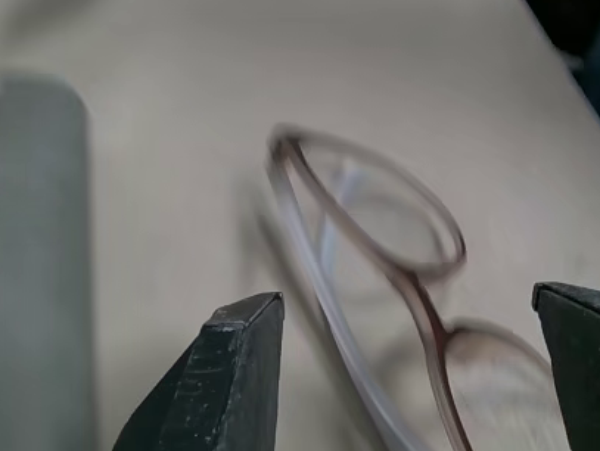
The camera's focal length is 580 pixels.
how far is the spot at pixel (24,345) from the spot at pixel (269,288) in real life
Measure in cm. 5.6cm.
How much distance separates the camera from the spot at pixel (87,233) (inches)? 6.0in.
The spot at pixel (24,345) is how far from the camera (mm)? 124mm.
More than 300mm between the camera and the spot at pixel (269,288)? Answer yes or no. No.
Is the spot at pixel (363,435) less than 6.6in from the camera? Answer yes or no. Yes.
